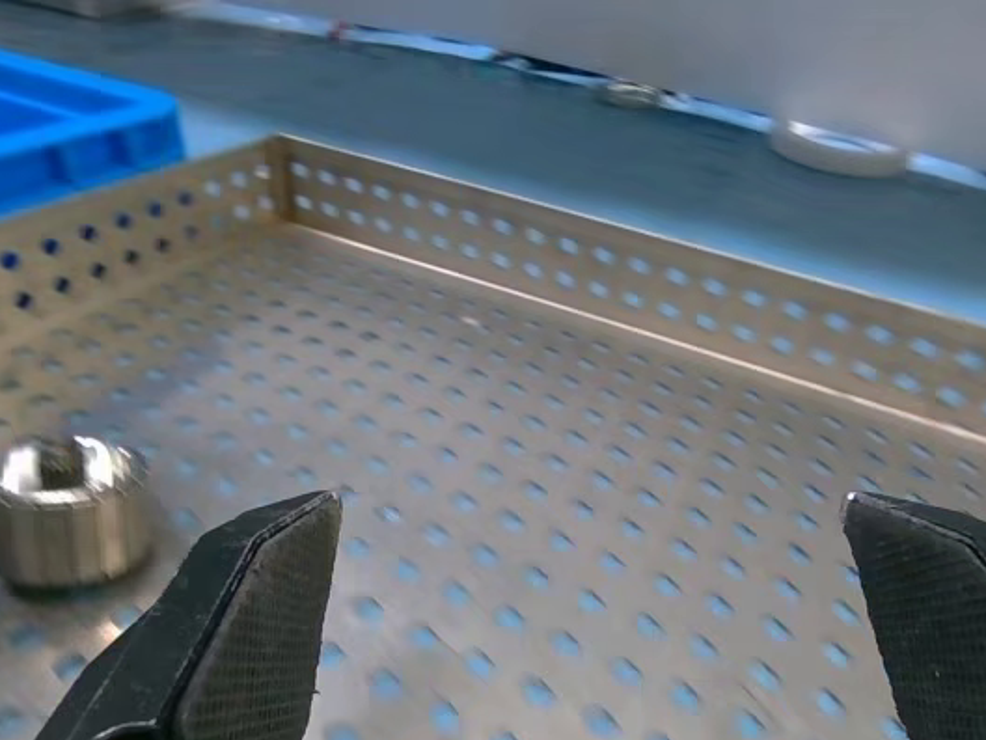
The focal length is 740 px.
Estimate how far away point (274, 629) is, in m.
0.077
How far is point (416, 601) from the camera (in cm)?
17.8
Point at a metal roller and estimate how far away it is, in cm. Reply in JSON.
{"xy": [60, 502], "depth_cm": 15.4}
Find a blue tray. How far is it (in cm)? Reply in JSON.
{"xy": [43, 131], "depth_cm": 24.3}
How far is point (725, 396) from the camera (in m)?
0.263
